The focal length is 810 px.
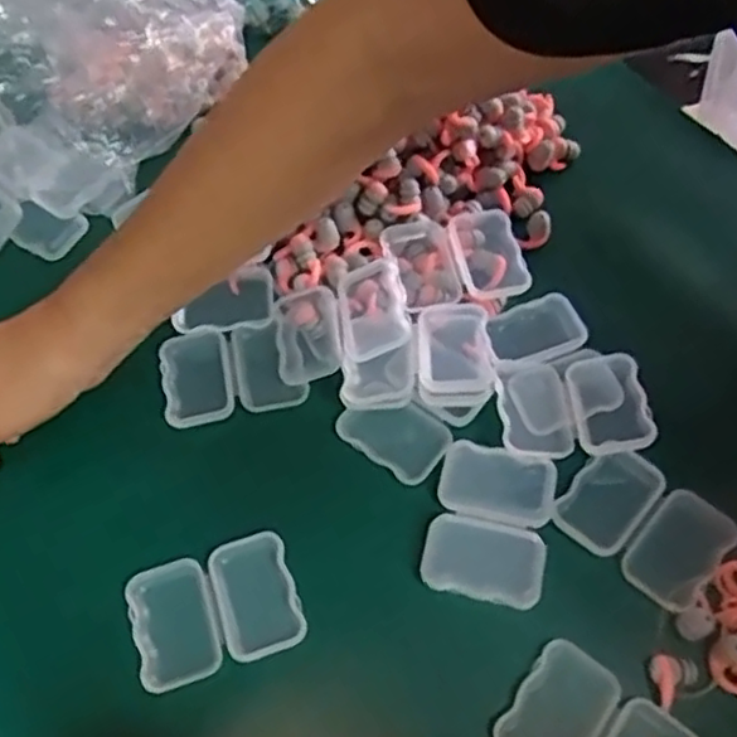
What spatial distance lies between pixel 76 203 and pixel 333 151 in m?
0.197

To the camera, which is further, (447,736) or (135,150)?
(135,150)

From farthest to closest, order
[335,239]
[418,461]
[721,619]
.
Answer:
[335,239] > [418,461] > [721,619]

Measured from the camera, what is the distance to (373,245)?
47.6 centimetres

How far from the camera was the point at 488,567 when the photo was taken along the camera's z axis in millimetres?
377

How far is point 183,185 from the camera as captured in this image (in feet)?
1.258

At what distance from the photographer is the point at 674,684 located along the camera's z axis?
0.354 m

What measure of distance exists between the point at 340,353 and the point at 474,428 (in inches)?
3.22

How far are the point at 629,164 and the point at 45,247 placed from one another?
36.9 centimetres

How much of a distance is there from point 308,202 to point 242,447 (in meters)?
0.150

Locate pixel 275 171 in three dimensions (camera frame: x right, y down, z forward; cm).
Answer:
(-4.4, -9.2, 37.8)

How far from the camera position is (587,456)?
0.409 meters

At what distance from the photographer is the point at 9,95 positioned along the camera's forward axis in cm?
46.2

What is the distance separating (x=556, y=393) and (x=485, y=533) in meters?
0.087

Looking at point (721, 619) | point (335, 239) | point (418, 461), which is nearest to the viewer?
point (721, 619)

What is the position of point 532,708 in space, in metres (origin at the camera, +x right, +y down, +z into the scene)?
(0.072, 0.149, 0.353)

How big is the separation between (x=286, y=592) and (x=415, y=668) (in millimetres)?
73

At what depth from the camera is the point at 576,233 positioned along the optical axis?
1.708ft

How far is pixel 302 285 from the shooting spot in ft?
1.520

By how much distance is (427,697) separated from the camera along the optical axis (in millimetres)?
383

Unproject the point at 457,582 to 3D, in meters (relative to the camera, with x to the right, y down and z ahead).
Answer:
(0.042, 0.099, 0.375)

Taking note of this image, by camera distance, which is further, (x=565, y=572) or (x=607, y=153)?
(x=607, y=153)

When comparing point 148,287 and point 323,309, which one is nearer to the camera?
point 148,287
